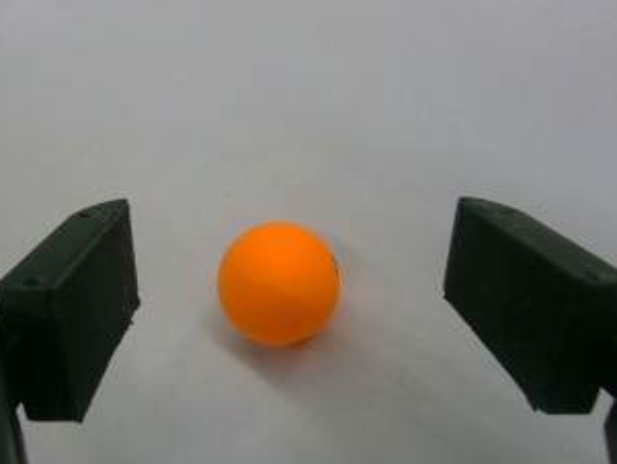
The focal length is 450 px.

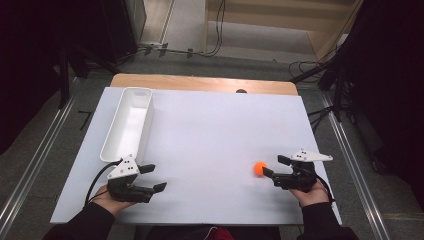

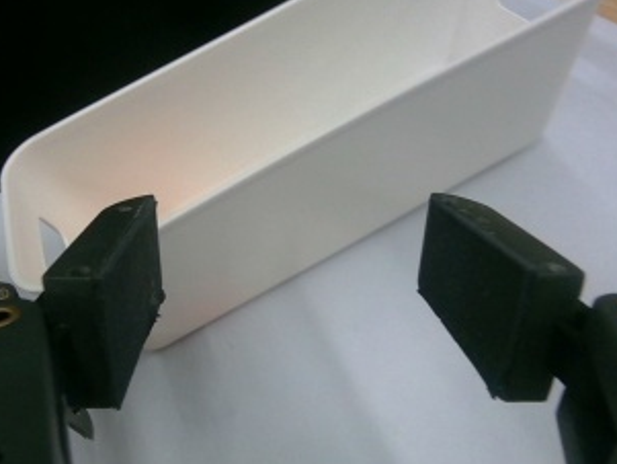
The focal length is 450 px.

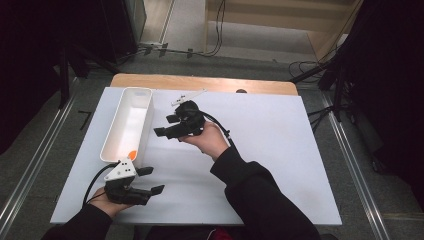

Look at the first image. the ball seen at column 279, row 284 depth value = 13.2 cm
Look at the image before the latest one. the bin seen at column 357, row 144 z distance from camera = 19.1 cm
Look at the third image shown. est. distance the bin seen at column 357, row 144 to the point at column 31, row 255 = 15.1 cm
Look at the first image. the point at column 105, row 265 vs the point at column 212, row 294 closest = The point at column 105, row 265
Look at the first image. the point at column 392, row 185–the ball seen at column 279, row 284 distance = 7.9 cm
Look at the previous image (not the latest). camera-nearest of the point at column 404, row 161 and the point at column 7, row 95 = The point at column 404, row 161
